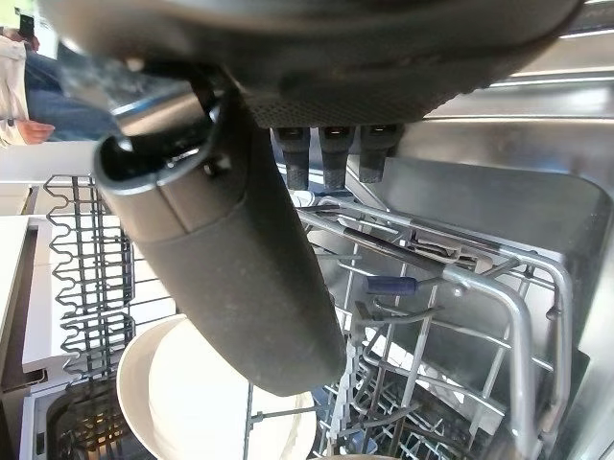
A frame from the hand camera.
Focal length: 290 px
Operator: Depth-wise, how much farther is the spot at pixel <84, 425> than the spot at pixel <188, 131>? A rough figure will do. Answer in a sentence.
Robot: The gap is 37cm.
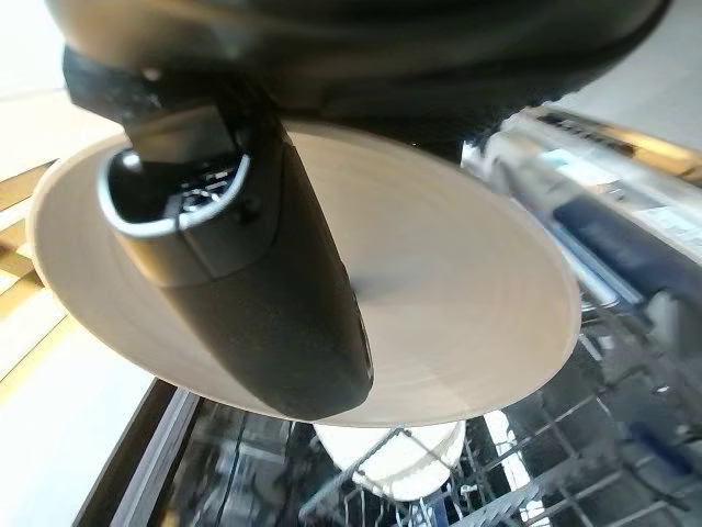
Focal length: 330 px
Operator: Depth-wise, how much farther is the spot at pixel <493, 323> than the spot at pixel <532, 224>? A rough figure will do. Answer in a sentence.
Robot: The gap is 5cm.
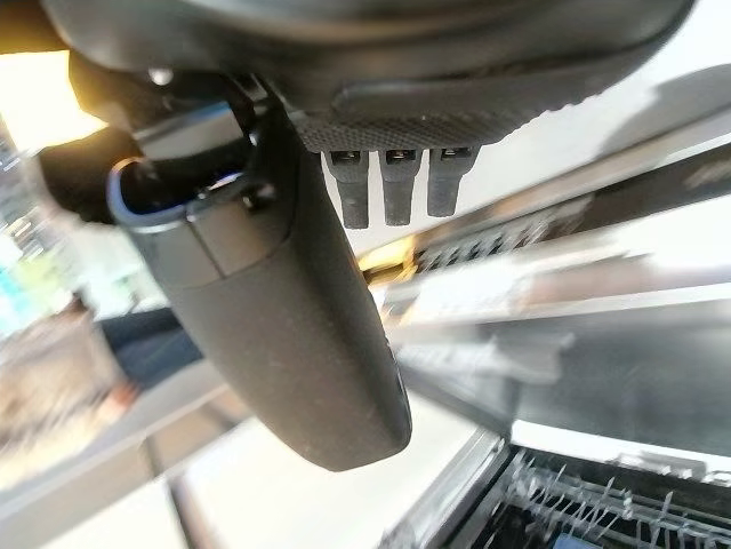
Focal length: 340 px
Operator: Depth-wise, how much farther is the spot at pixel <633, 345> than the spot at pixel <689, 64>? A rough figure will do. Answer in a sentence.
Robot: The gap is 5cm.
